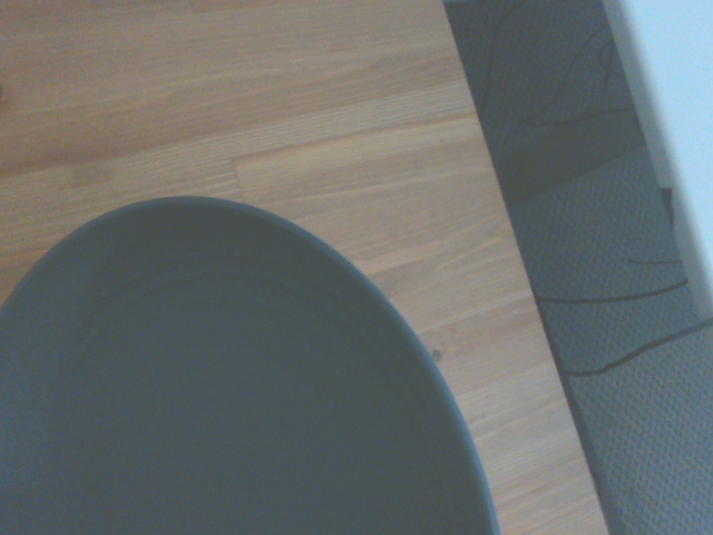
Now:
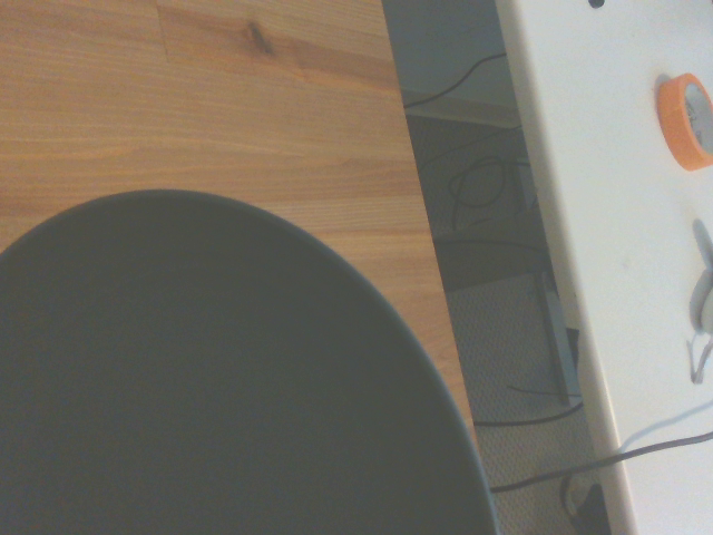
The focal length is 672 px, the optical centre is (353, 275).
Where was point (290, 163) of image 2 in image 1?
[316, 76]
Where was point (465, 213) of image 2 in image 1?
hidden
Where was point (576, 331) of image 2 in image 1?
[669, 190]
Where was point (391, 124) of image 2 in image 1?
[426, 16]
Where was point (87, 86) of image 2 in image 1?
[128, 49]
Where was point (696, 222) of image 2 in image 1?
out of view
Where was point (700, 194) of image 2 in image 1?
out of view
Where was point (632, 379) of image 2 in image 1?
out of view
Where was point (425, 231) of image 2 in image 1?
[470, 114]
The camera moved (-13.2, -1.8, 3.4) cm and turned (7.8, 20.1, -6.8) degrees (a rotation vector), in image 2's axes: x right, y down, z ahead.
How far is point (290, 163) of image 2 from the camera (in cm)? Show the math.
In image 1: (316, 76)
Lens distortion: small
With the camera's turn undone = (316, 76) rotated by (-7.8, -20.1, 6.8) degrees = (91, 144)
Parallax in x = 91 - 290 = -199 px
Pixels from centre = 91 - 353 = -262 px
Depth = (focal length * move right - pixels from centre * move ahead) / parallax = (672 * (-13.2) - (-262) * 3.4) / (-199) = (-8870.4 - (-890.8)) / (-199) = -7979.6 / (-199) = 40.1 cm
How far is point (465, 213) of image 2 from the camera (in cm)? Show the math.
In image 1: hidden, so can't triangulate
Depth ≈ 178.6 cm
